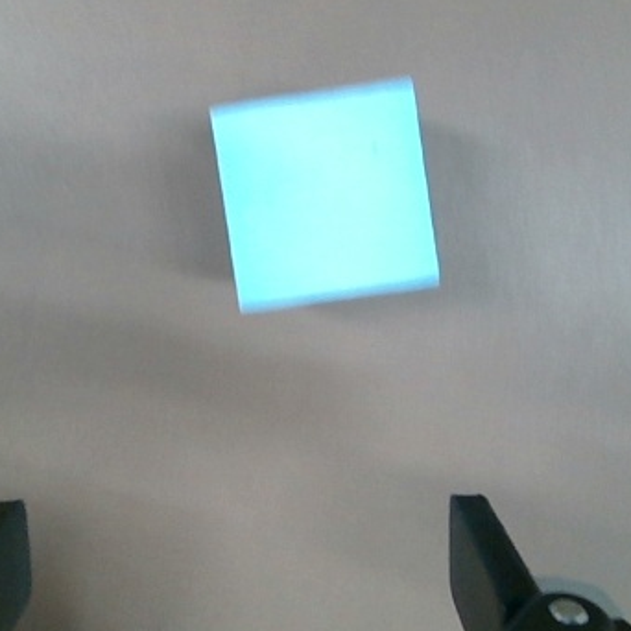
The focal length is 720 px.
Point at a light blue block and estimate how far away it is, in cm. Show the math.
Pixel: (325, 192)
Endpoints: (311, 93), (339, 298)
Apparent size = √((339 − 311)² + (298 − 93)²) = 207 px
Real size ≈ 6.1 cm
Distance from the camera = focal length × real size / apparent size = 720 × 6.1 / 207 = 21.2 cm
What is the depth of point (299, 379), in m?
0.274
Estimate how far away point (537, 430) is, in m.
0.270
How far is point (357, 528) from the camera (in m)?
0.276
